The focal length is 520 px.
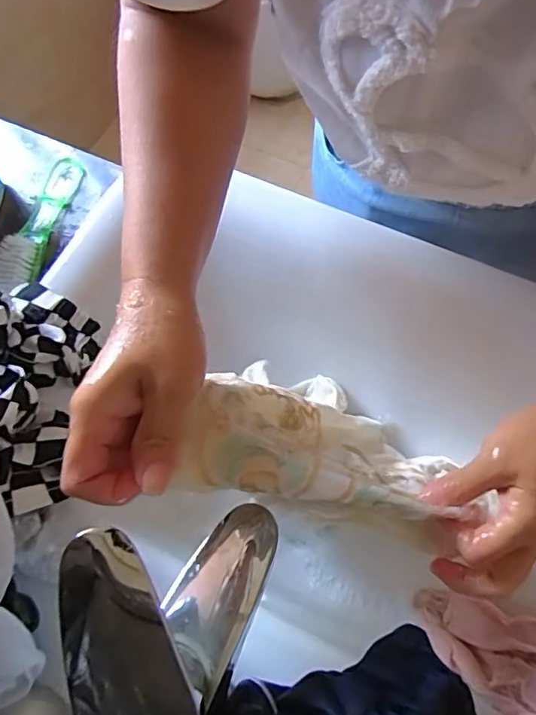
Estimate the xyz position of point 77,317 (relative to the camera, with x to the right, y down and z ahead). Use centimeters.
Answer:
(-15.3, -3.6, 46.3)

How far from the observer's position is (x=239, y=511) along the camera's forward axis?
32.4 centimetres

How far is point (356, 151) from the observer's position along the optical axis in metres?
0.306

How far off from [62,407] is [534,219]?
0.410 meters

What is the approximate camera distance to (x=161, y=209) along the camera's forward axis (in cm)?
30.9

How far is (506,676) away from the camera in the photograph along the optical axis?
353 millimetres

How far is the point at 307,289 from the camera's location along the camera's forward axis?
0.552 metres

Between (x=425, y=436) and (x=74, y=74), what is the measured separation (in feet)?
4.354

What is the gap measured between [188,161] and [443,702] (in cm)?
33.5

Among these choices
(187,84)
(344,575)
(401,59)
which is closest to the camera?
(401,59)

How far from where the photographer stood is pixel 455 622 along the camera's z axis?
39.9 centimetres

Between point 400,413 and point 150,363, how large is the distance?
332 mm

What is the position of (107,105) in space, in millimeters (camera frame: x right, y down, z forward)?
(-423, -695, 1456)

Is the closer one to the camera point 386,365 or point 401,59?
point 401,59

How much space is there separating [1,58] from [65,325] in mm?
1048

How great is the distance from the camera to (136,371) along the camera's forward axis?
10.92 inches

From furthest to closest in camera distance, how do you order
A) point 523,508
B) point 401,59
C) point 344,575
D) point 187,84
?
point 344,575 → point 187,84 → point 523,508 → point 401,59

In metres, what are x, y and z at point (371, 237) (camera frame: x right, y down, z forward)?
(0.117, -0.134, 0.553)

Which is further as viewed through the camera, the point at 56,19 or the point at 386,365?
the point at 56,19

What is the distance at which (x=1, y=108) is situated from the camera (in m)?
1.207

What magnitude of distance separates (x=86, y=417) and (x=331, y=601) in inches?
11.84

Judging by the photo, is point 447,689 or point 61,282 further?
point 61,282

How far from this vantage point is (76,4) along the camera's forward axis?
1.345m
